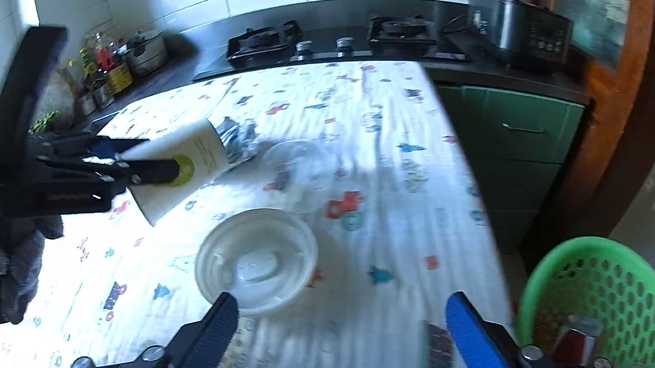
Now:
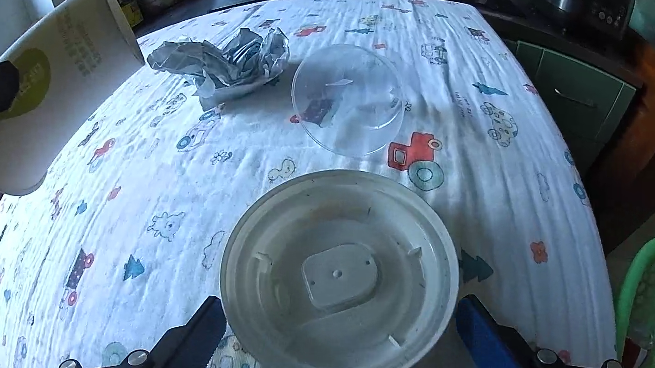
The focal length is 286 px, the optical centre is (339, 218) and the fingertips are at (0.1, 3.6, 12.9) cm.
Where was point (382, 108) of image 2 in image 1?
[325, 176]
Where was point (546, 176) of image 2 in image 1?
[447, 209]
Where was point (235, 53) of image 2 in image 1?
[221, 137]
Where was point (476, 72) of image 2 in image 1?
[403, 134]
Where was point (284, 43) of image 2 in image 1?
[255, 131]
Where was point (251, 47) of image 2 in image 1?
[232, 133]
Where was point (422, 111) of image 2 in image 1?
[353, 174]
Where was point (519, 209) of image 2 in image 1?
[419, 235]
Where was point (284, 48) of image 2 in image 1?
[256, 135]
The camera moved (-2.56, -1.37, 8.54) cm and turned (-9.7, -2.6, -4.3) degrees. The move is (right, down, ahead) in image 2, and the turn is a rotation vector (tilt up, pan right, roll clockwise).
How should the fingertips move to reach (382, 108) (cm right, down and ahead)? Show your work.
Match in image 1: (325, 176)
Lens distortion: too large to triangulate
Depth by eye ≈ 18.8 cm
Right of the camera ≈ 3.1 cm
Down from the camera ≈ -7.7 cm
From the fingertips = (right, down, depth) − fingertips = (3.1, -7.7, 18.8) − (0.1, 3.6, 12.9) = (3.0, -11.3, 5.9) cm
If I closed now, would that point be between the fingertips? no
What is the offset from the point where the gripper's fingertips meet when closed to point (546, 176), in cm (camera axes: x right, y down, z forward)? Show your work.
Match in image 1: (447, 209)
Lens distortion: too large to triangulate
Depth by eye ≈ 14.7 cm
Right of the camera ≈ 13.4 cm
Down from the camera ≈ -2.7 cm
From the fingertips = (right, down, depth) − fingertips = (13.4, -2.7, 14.7) − (0.1, 3.6, 12.9) = (13.3, -6.3, 1.8) cm
If I closed now, would that point be between the fingertips? no
